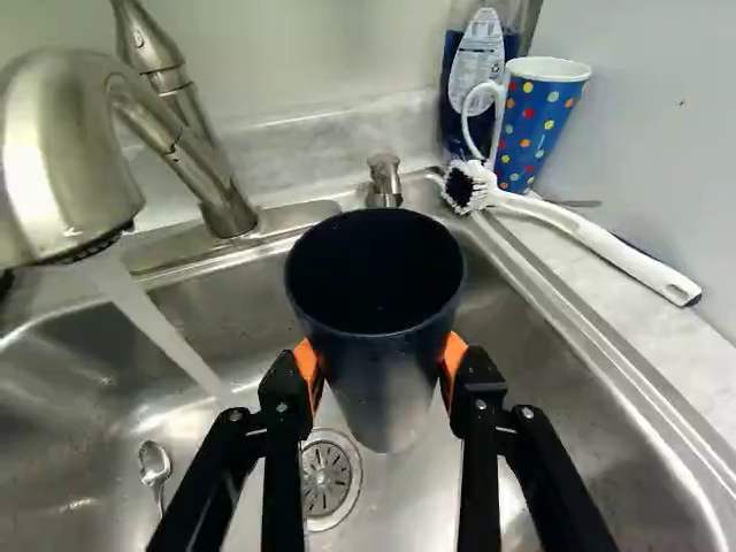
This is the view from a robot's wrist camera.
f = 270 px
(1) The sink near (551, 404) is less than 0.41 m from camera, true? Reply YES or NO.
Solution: YES
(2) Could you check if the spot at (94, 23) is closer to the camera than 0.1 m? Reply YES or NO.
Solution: NO
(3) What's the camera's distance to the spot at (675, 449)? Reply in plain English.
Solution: Looking through the camera, the spot at (675, 449) is about 0.191 m away.
